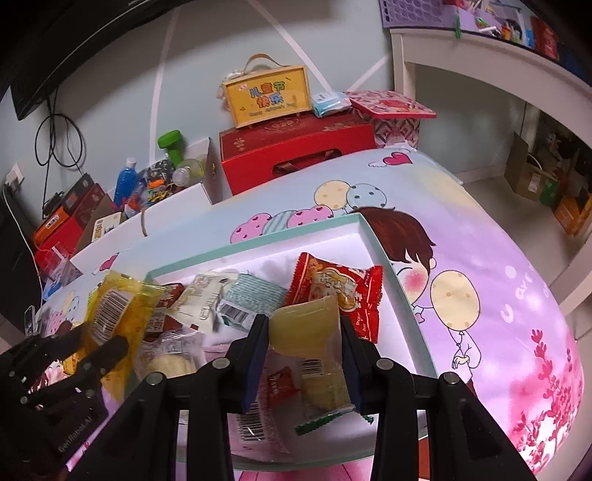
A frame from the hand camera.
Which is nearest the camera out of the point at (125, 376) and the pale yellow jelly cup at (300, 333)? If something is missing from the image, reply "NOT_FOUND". the pale yellow jelly cup at (300, 333)
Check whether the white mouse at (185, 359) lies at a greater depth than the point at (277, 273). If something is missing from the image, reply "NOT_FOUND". NOT_FOUND
